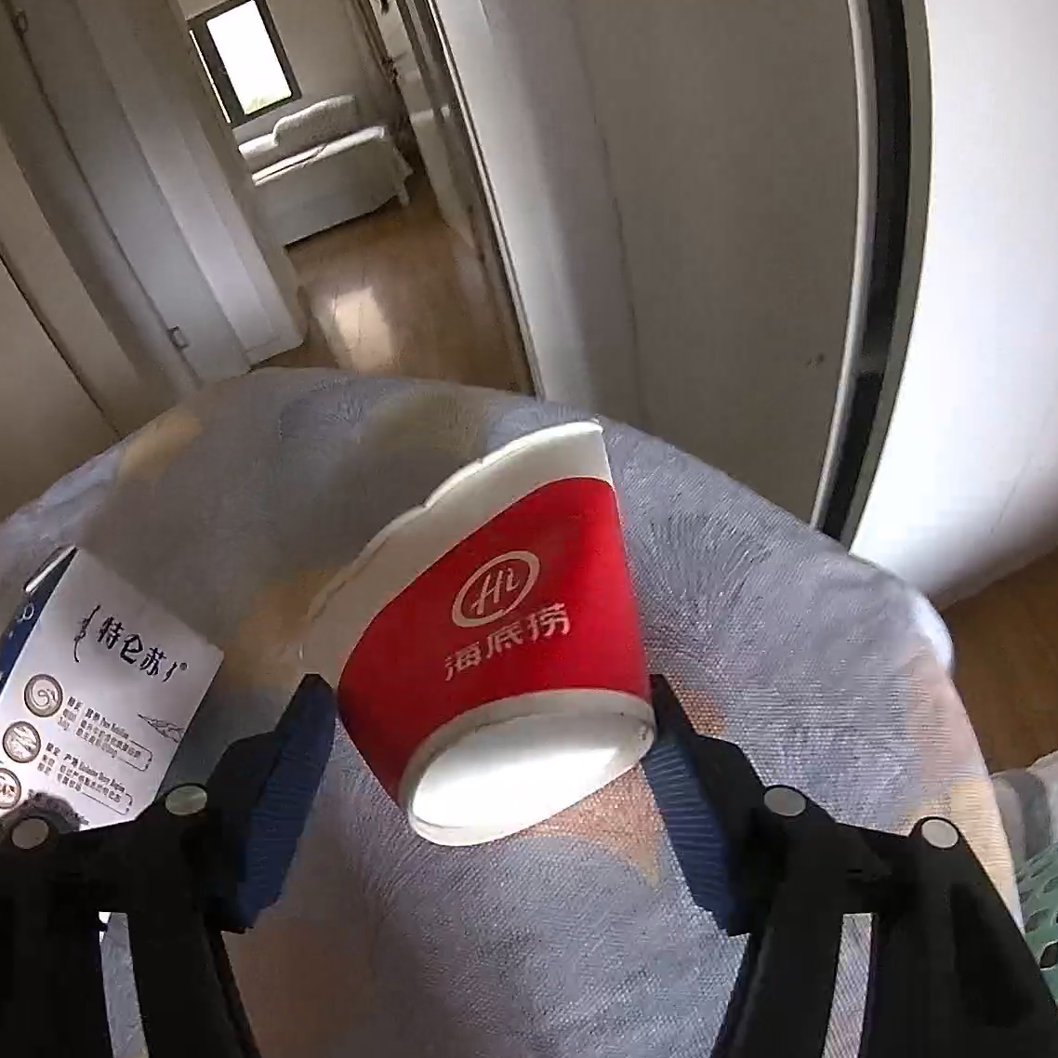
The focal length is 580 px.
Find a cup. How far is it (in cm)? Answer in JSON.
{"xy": [477, 643], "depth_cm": 9.9}
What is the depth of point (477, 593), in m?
0.108
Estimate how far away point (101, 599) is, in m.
0.125
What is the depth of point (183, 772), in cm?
14.4
